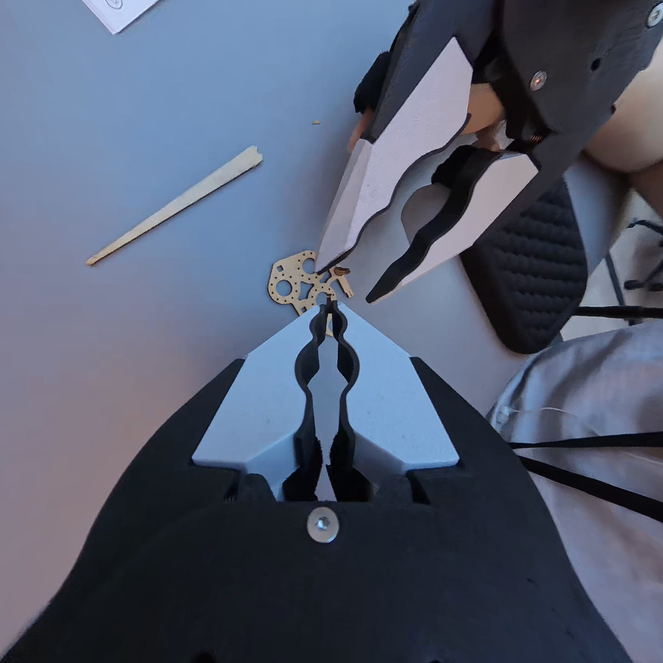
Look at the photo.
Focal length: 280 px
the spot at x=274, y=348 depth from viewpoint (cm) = 10.1
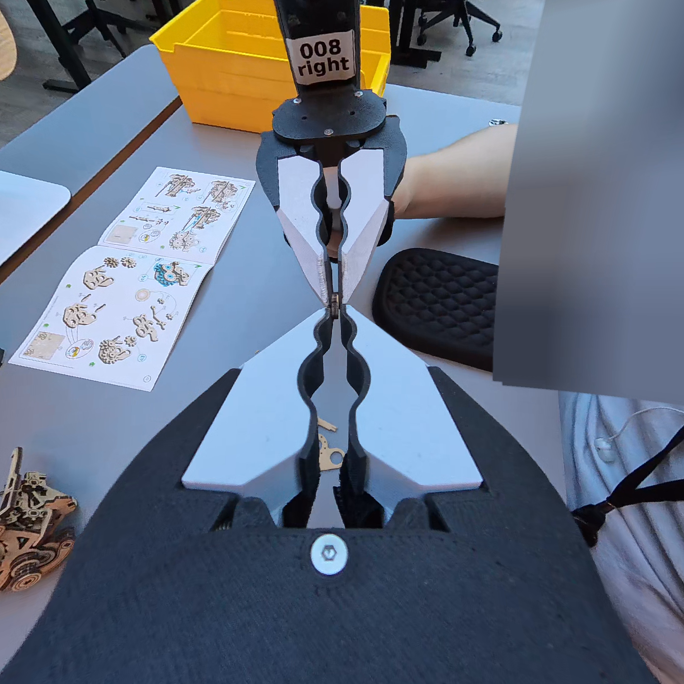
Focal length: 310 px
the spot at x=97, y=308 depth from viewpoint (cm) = 31.4
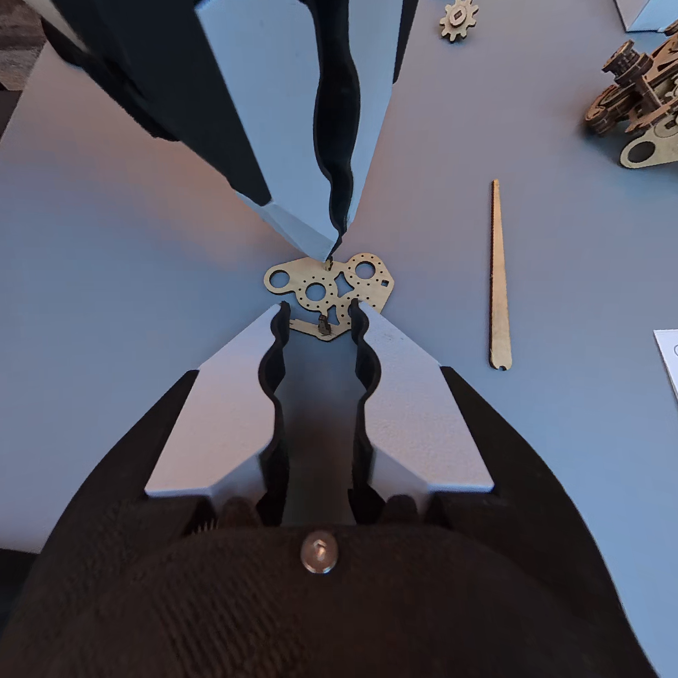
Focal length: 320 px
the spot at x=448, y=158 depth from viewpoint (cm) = 18.1
